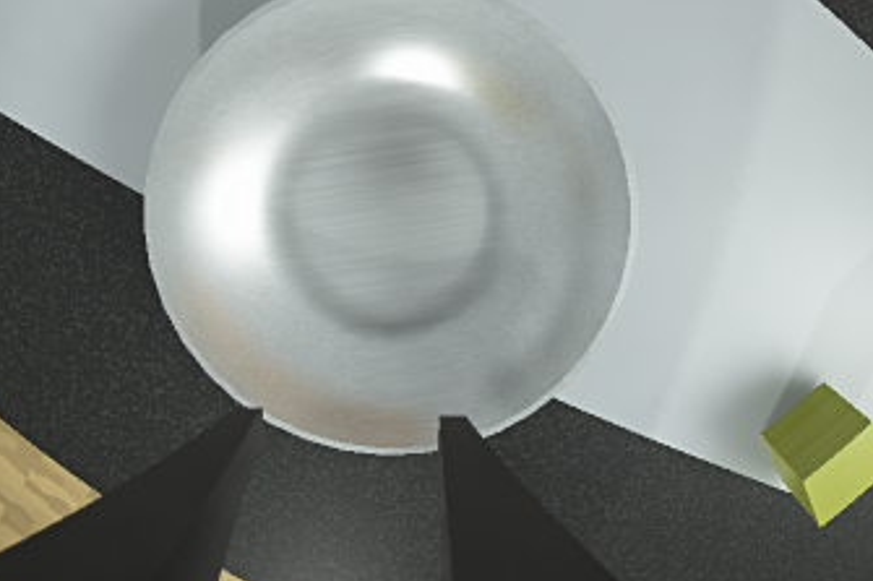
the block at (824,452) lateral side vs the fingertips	right
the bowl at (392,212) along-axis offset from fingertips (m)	0.15
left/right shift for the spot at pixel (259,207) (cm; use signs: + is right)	-5
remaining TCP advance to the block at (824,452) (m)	0.11
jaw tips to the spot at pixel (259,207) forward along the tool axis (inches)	6
